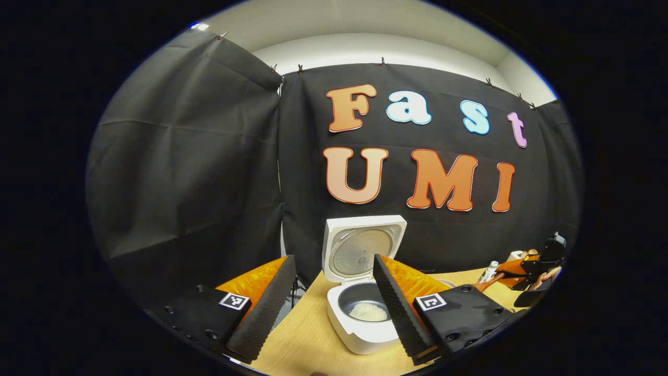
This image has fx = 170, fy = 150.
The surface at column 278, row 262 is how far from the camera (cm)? About 13.2 cm from the camera.
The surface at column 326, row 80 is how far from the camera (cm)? About 81.4 cm from the camera.
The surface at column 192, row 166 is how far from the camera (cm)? About 41.0 cm from the camera.
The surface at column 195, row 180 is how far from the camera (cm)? About 42.3 cm from the camera.
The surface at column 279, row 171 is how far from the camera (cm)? About 92.8 cm from the camera.
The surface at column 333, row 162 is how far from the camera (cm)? About 83.4 cm from the camera.
